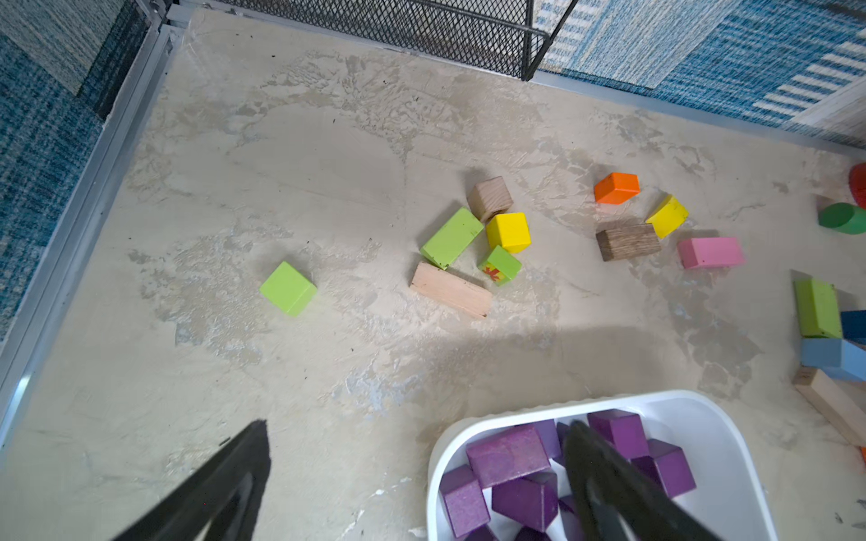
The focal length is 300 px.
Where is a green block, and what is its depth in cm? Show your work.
Position in the image: (461, 228)
Opposite edges: (430, 261), (474, 216)
Apparent span = √((474 - 430)² + (261 - 216)²) = 63 px
Real span ≈ 6.1 cm
Distance = focal length × real span / apparent span = 300 × 6.1 / 63 = 29.0 cm
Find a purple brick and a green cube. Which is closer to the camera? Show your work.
Purple brick: pixel (467, 513), depth ≈ 22.2 cm
Green cube: pixel (500, 265), depth ≈ 27.4 cm
Compare the depths: 22.2 < 27.4
Answer: purple brick
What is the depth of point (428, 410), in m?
0.26
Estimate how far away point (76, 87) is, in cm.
30.3
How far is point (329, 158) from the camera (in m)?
0.31
